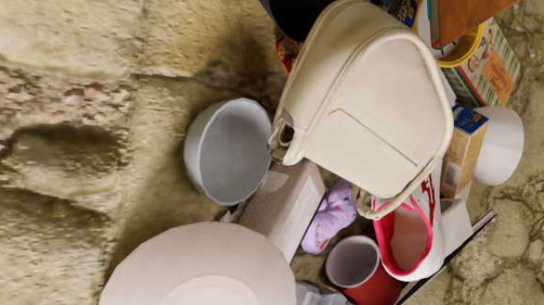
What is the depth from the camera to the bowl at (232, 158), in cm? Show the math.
Edges: (227, 99), (226, 206)
Real span across the view ≈ 10.4 cm
Span in the image = √((227 − 226)² + (206 − 99)²) = 107 px
Focal length ≈ 850 px
Distance from the camera = focal length × real span ÷ span in the image = 850 × 10.4 ÷ 107 = 82.6 cm
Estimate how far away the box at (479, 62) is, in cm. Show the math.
Edges: (466, 34), (506, 105)
Real span across the view ≈ 11.8 cm
Span in the image = √((506 − 466)² + (105 − 34)²) = 81 px
Distance from the camera = focal length × real span ÷ span in the image = 850 × 11.8 ÷ 81 = 123.8 cm
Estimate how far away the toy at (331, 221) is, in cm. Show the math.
Edges: (346, 181), (307, 253)
Real span across the view ≈ 9.8 cm
Span in the image = √((346 − 307)² + (253 − 181)²) = 82 px
Distance from the camera = focal length × real span ÷ span in the image = 850 × 9.8 ÷ 82 = 101.6 cm
